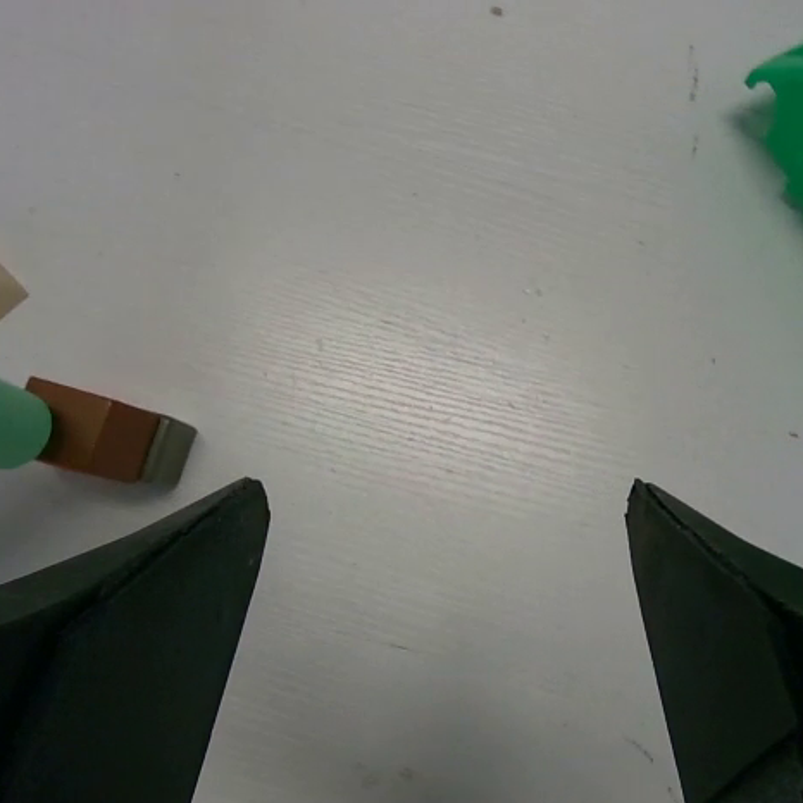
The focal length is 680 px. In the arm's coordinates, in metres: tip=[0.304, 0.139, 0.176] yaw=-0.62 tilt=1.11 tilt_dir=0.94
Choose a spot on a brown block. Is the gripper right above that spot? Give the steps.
Brown block: pixel (92, 433)
Going straight down, the gripper lands at: (450, 538)
Offset right in the picture ≈ -0.136 m
Offset up in the picture ≈ 0.034 m
Picture right, in the arm's axes = (cos(yaw), sin(yaw)) = (cos(-0.62), sin(-0.62)) = (0.814, -0.581)
Picture up, in the arm's axes = (-sin(yaw), cos(yaw)) = (0.581, 0.814)
Move = offset right × picture right + offset up × picture up = -0.136 × (0.814, -0.581) + 0.034 × (0.581, 0.814) = (-0.091, 0.107) m
Target = tip + move = (0.304, 0.139) + (-0.091, 0.107) = (0.213, 0.246) m
Distance to move = √((-0.091)² + 0.107²) = 0.140 m
Lined up (within 0.02 m)? 0.140 ≥ 0.02, so no
